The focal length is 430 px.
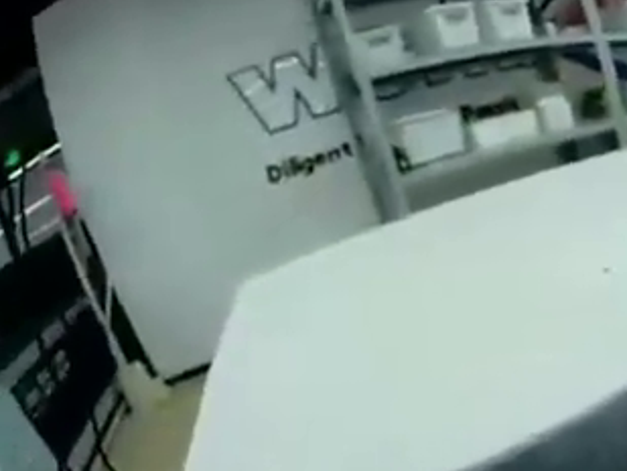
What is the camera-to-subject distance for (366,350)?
0.437 m

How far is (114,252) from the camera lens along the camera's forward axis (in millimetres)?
2704

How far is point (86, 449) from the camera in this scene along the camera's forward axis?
5.845ft

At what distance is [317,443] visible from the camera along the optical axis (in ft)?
1.031

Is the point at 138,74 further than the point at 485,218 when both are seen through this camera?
Yes

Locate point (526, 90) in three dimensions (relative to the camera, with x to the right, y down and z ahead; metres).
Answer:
(1.566, -1.180, 2.901)

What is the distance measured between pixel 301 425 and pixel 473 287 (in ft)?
0.875

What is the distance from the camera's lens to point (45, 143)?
8.809ft

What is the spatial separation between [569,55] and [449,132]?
156.3cm

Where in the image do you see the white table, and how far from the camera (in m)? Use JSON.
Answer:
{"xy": [439, 329], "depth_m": 0.419}

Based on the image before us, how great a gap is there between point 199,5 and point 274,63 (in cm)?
72.4

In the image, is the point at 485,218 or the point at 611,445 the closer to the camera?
the point at 611,445

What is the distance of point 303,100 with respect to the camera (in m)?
2.799

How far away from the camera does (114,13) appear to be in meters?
2.546

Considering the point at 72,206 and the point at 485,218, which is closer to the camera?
the point at 485,218

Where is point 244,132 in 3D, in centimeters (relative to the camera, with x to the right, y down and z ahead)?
(-46.4, -67.9, 277.6)

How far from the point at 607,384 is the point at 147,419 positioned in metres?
2.592

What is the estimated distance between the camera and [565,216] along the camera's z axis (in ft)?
2.013
